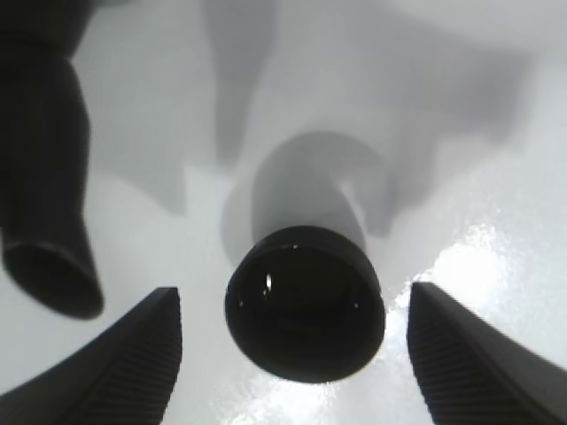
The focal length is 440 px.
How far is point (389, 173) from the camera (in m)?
0.163
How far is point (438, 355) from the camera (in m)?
0.099
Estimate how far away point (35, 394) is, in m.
0.070
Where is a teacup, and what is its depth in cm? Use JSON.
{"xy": [305, 314], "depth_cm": 17.3}
